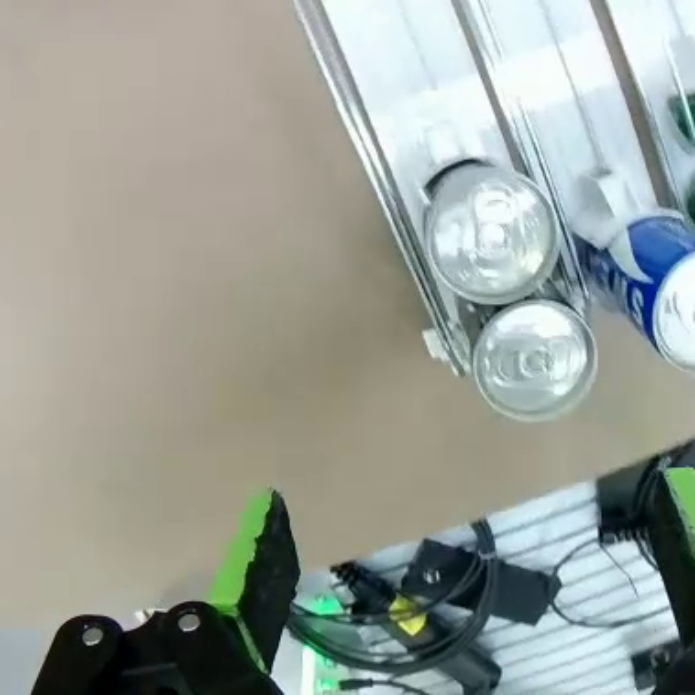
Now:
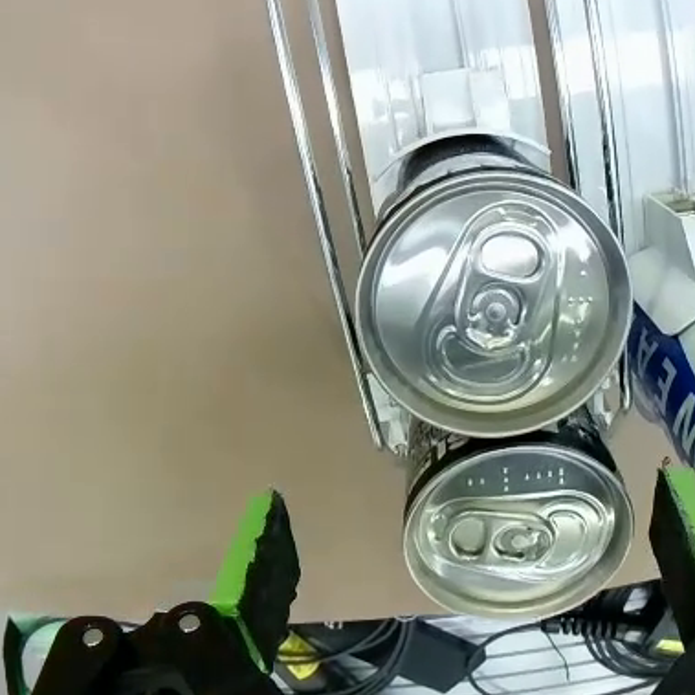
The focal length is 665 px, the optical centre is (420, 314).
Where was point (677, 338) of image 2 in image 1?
[606, 249]
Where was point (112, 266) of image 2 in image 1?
[236, 297]
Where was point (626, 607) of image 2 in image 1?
hidden
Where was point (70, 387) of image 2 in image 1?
[214, 393]
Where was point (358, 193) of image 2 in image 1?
[396, 213]
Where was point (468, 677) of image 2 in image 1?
[552, 607]
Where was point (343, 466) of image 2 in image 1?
[421, 404]
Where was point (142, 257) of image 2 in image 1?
[257, 286]
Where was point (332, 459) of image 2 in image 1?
[412, 400]
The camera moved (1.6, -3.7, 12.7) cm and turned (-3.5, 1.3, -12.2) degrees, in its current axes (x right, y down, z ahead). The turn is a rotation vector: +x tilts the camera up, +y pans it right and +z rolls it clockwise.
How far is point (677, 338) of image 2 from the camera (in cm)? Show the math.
Match in image 1: (606, 249)
Lens distortion: too large to triangulate
Depth by eye ~ 17.9 cm
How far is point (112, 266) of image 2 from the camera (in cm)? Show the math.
Match in image 1: (236, 297)
Lens distortion: too large to triangulate
Depth by eye ~ 24.9 cm
